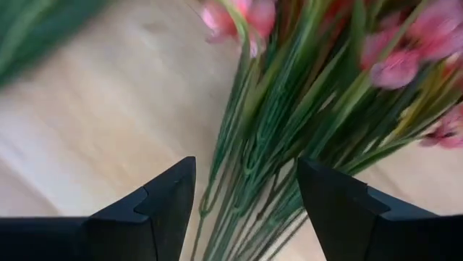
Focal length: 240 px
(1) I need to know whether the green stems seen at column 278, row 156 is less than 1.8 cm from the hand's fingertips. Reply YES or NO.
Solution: NO
